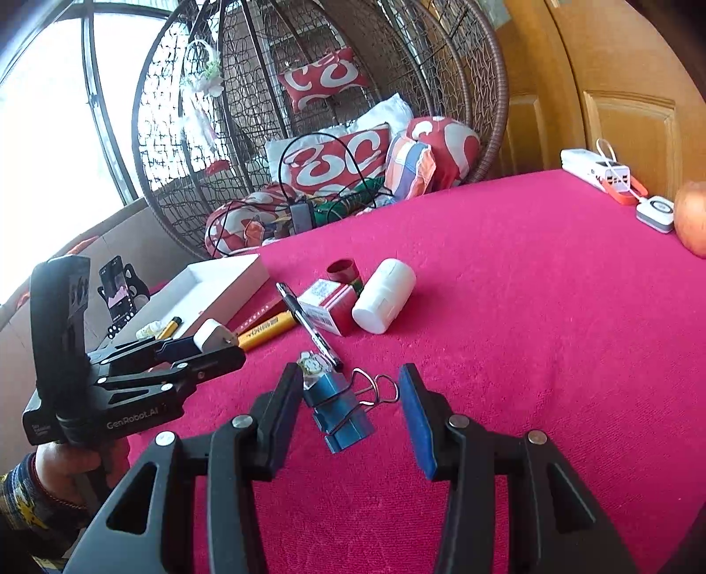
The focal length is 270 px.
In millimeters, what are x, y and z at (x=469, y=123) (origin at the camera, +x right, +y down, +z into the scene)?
(299, -438, 531)

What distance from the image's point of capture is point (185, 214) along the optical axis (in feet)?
2.181

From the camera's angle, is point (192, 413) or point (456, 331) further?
point (192, 413)

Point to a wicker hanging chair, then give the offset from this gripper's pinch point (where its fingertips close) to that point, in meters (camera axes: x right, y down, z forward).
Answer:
(486, 88), offset (0.302, -0.503, 0.285)

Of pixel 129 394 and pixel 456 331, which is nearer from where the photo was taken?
pixel 129 394

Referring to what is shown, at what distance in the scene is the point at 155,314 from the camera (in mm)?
436

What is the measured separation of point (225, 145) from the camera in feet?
2.716

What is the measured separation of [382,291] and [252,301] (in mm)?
215

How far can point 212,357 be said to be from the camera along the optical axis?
16.0cm

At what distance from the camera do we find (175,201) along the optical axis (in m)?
0.649

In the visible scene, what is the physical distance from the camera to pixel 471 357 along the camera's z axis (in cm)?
17.0

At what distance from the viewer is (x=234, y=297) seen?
13.44 inches

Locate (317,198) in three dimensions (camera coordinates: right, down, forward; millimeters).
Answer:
(-103, -320, 826)

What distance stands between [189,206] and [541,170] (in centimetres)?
99.2

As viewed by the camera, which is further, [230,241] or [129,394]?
[230,241]

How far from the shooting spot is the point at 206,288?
1.516 feet

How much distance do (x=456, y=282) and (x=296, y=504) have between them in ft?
0.726

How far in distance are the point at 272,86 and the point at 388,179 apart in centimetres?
69.7
